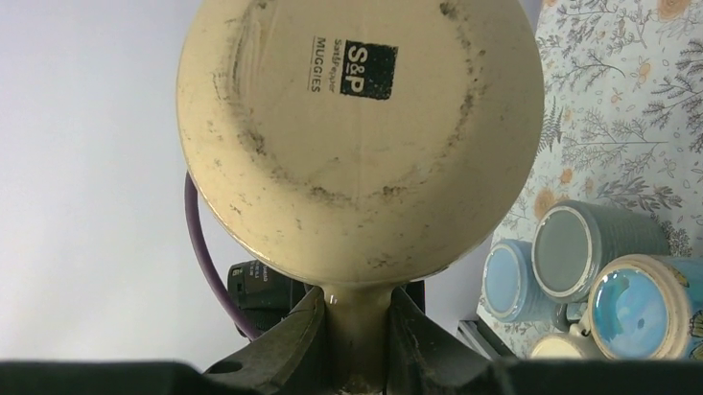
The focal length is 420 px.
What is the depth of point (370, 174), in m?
0.08
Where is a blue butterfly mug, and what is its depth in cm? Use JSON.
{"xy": [677, 306], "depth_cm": 25.5}
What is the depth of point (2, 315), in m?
0.66
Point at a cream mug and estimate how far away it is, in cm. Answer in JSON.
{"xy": [361, 104], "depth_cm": 7.9}
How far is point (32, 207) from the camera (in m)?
0.62
